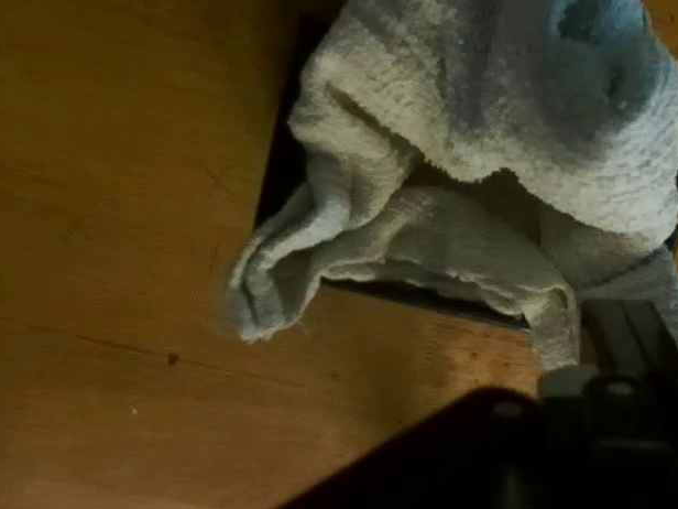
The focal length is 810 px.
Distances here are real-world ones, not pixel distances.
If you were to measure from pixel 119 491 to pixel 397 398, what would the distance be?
0.148 meters

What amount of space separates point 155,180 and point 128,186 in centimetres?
1.3

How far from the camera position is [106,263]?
39.8 cm

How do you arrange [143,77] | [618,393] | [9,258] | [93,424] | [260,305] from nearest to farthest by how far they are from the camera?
[618,393] → [260,305] → [143,77] → [9,258] → [93,424]

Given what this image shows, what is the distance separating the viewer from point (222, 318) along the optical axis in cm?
40.5

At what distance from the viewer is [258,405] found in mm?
420

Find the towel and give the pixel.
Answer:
[472, 51]

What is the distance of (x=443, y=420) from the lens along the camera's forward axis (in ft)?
0.384

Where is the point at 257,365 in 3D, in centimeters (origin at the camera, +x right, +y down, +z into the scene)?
(-3.9, 5.5, 41.3)

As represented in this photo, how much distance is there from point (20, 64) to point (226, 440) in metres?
0.200

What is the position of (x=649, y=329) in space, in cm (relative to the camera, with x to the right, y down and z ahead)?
(5.8, 1.4, 14.4)

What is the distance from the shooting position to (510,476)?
0.114 m

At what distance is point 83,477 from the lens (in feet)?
1.424

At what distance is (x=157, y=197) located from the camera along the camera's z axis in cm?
38.8

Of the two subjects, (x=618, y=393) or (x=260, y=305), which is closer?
(x=618, y=393)

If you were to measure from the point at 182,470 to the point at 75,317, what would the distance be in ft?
0.312

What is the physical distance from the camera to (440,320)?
15.91 inches

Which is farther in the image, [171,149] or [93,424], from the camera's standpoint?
[93,424]
